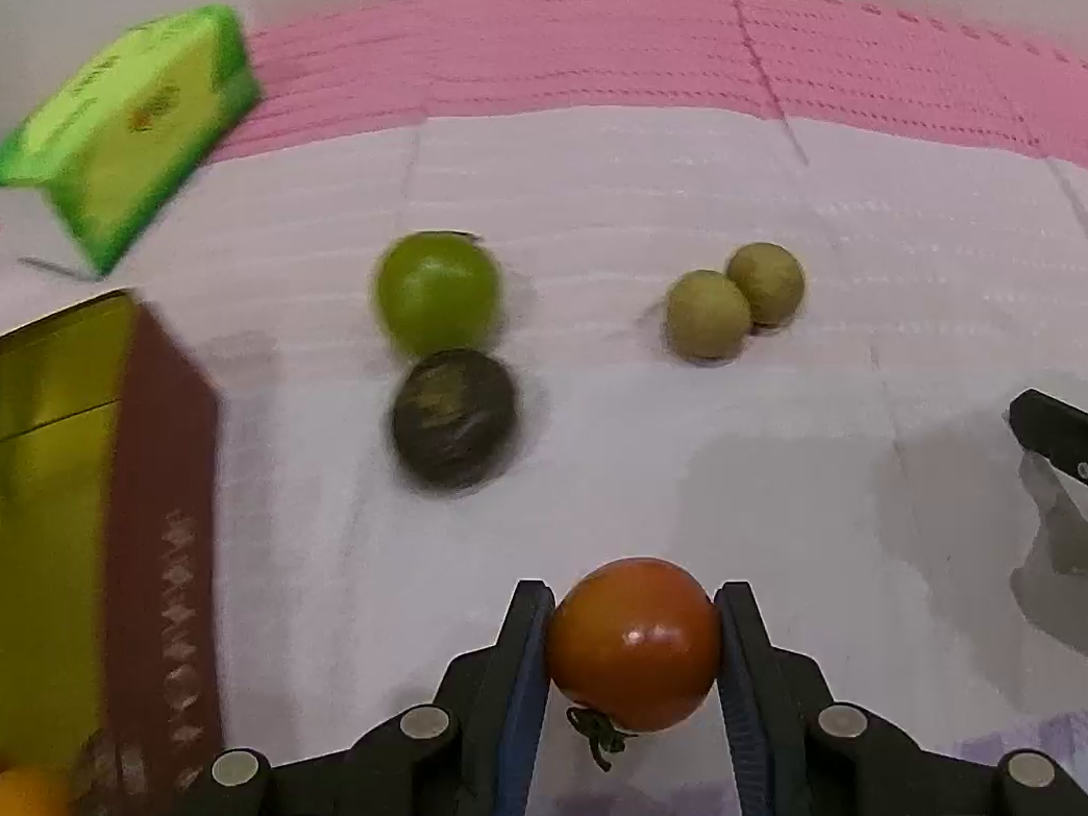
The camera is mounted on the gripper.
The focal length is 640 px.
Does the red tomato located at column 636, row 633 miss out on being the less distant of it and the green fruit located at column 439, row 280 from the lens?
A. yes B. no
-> B
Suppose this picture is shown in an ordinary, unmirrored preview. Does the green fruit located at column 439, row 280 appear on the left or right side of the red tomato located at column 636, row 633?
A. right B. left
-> B
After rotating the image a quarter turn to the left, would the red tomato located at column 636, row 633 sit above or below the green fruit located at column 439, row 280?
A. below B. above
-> B
